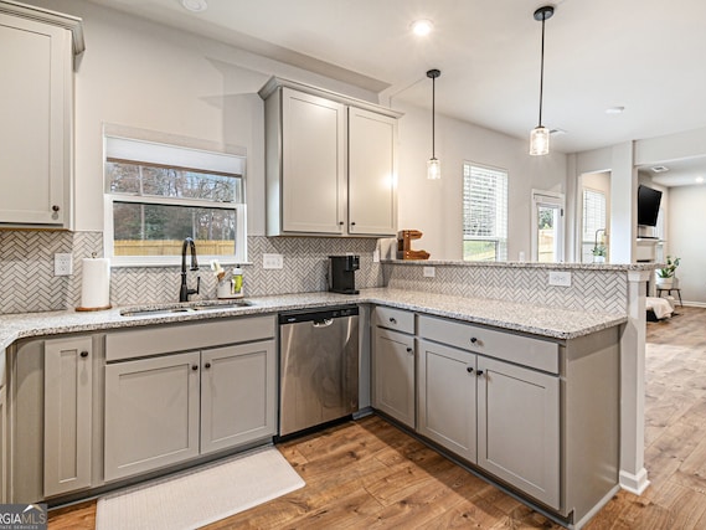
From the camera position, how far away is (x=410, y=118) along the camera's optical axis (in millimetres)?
4000

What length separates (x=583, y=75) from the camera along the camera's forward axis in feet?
10.8

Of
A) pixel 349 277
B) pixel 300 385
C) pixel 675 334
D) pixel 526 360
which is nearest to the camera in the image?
pixel 526 360

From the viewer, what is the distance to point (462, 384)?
7.02 feet

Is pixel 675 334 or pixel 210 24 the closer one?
pixel 210 24

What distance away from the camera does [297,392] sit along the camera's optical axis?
2562 millimetres

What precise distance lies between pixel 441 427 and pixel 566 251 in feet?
15.7

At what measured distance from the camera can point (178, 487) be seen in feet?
6.91

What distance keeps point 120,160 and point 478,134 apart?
3.88 m

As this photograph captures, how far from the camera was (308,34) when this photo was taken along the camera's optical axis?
2.73 metres

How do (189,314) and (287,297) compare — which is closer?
(189,314)

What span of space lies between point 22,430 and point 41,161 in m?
1.35

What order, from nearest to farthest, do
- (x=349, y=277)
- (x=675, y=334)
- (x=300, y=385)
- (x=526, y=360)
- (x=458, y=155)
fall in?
(x=526, y=360)
(x=300, y=385)
(x=349, y=277)
(x=458, y=155)
(x=675, y=334)

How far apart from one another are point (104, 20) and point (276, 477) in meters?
3.06

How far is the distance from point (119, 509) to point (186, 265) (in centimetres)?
148

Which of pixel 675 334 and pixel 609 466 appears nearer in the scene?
pixel 609 466

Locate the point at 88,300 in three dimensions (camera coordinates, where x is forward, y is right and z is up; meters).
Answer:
(2.31, -1.59, -0.22)

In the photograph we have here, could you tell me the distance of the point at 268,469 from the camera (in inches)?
88.9

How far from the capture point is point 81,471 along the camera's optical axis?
1.94 meters

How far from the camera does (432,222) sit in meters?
4.22

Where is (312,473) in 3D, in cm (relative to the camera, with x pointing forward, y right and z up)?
(221, -24, -123)

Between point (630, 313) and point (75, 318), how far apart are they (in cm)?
297

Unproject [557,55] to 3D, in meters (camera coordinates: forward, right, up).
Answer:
(2.97, 1.66, 1.69)
